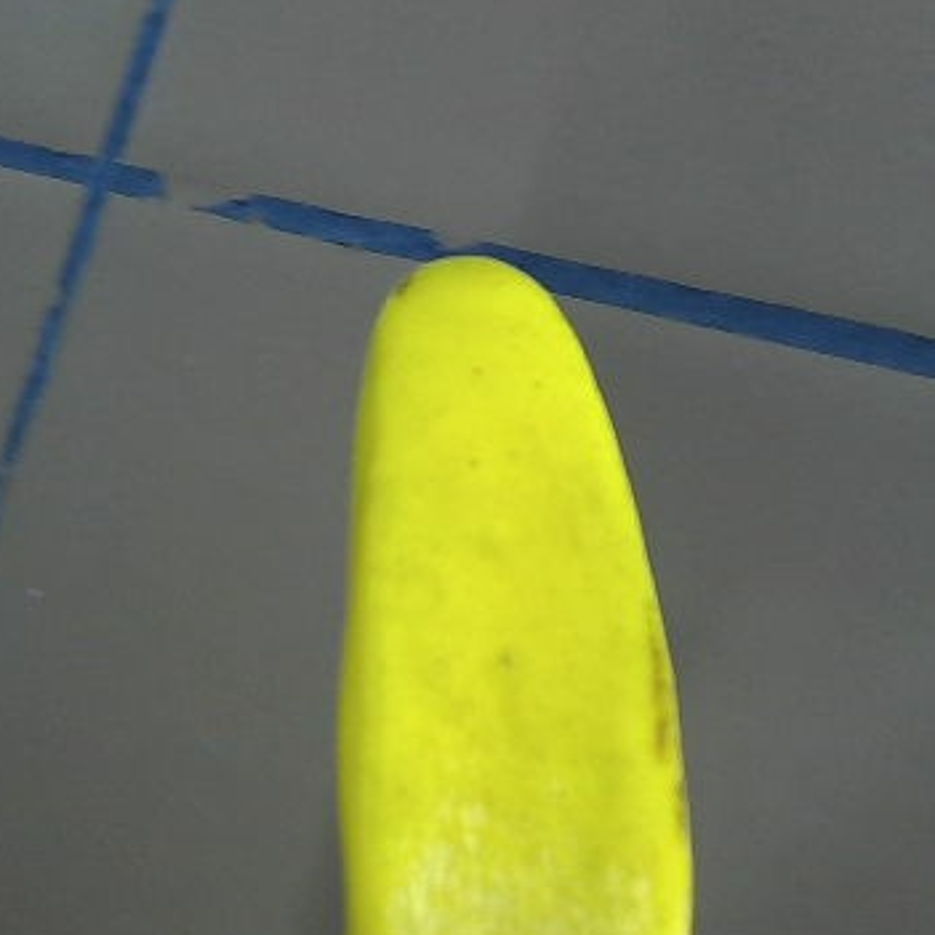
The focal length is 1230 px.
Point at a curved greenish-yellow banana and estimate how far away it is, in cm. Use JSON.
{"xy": [515, 840], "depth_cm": 11.3}
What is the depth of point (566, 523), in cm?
12.7
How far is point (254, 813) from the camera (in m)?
0.370
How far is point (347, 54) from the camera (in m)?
0.389
